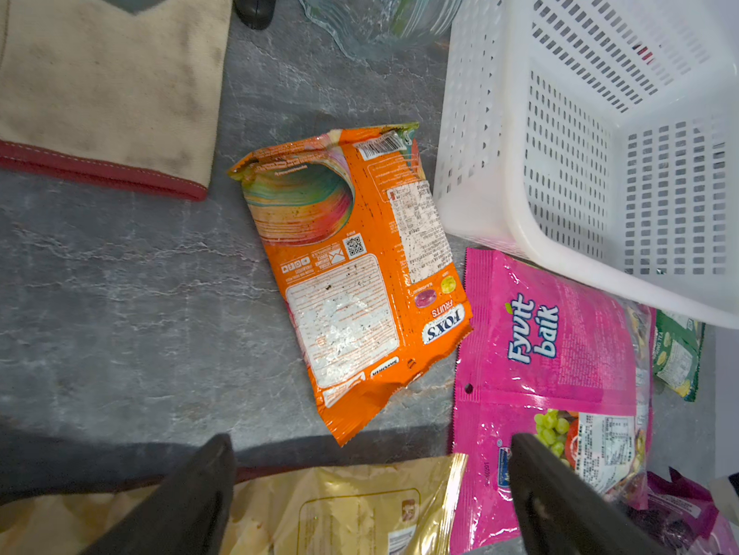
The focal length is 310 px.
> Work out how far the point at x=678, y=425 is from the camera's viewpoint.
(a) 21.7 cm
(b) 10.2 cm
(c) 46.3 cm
c
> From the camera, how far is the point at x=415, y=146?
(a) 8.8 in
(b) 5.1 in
a
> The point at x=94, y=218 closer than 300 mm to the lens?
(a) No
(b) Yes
b
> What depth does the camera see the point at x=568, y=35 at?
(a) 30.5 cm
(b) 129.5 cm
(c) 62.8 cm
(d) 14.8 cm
a
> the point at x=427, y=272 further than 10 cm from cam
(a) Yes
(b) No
a
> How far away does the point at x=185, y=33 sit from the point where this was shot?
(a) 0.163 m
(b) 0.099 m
a
